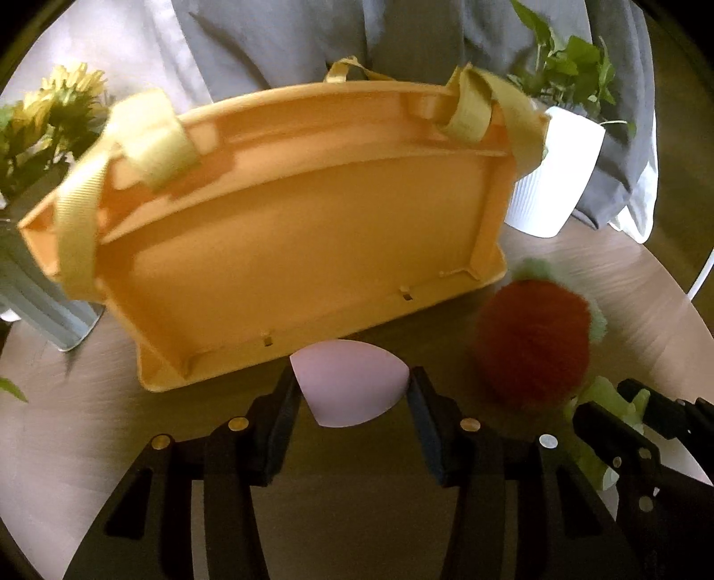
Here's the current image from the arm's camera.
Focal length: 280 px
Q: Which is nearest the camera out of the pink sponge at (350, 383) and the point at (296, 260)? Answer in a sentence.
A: The pink sponge at (350, 383) is closer to the camera.
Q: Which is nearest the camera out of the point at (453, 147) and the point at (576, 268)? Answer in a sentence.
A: The point at (453, 147) is closer to the camera.
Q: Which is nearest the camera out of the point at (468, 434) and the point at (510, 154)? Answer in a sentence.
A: The point at (468, 434) is closer to the camera.
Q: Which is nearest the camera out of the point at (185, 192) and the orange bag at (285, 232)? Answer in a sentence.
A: The point at (185, 192) is closer to the camera.
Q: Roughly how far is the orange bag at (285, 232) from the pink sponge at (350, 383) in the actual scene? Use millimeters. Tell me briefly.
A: ~71 millimeters
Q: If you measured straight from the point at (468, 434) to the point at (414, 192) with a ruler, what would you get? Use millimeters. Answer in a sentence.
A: They're about 110 millimeters apart.
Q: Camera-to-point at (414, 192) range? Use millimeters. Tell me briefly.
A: Looks like 126 millimeters.
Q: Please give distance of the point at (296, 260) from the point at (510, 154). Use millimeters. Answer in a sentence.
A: I get 125 millimeters.
